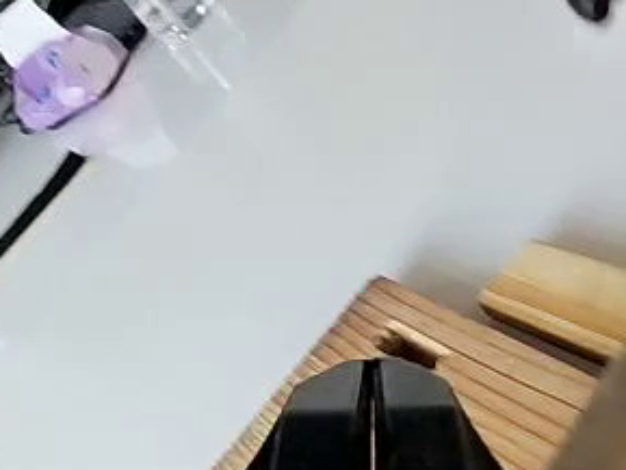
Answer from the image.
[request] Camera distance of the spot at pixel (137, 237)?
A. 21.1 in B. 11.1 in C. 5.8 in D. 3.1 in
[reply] A
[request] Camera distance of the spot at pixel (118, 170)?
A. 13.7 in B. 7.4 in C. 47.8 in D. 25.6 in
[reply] D
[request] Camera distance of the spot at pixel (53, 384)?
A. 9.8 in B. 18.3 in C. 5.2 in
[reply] B
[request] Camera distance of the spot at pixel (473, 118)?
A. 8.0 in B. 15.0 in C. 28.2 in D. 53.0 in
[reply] B
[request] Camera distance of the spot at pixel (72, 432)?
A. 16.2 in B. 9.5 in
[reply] A
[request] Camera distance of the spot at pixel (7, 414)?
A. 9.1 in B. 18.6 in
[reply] B
